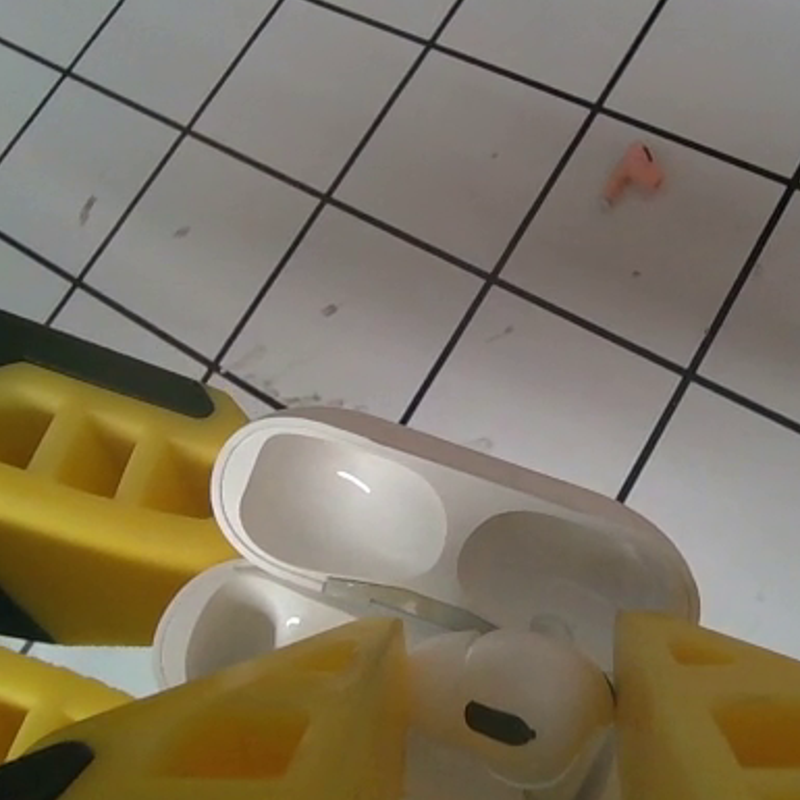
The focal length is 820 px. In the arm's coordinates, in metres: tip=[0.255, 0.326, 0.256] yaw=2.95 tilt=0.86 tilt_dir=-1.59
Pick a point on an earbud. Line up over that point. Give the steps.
Earbud: pixel (520, 699)
Where the gripper would land: (508, 658)
Error right in the image ~ 0.002 m
Error up in the image ~ -0.004 m
Image right, in the arm's axes = (cos(yaw), sin(yaw)) = (cos(2.95), sin(2.95)) = (-0.982, 0.190)
Image up, in the arm's axes = (-sin(yaw), cos(yaw)) = (-0.190, -0.982)
Move = error right * image right + error up * image up = 0.002 * (-0.982, 0.190) + (-0.004) * (-0.190, -0.982) = (-0.001, 0.004) m
New position = tip + move = (0.255, 0.326) + (-0.001, 0.004) = (0.254, 0.330) m
Length of the move = sqrt((-0.001)**2 + 0.004**2) = 0.004 m
Lined up to begin with (within 0.02 m)? 0.004 < 0.02, so yes
